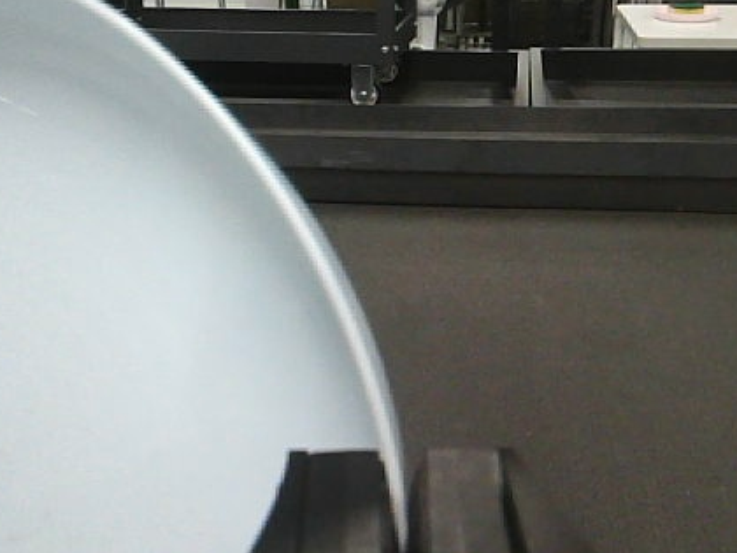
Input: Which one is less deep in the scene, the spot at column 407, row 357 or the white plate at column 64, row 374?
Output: the white plate at column 64, row 374
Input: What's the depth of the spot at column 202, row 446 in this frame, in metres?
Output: 0.144 m
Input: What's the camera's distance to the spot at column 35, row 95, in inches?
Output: 5.8 in
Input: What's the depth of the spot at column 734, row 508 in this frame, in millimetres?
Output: 520 mm
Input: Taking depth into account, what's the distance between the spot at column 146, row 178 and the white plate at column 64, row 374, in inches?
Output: 1.5 in
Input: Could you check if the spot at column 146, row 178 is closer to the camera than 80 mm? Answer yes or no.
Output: no
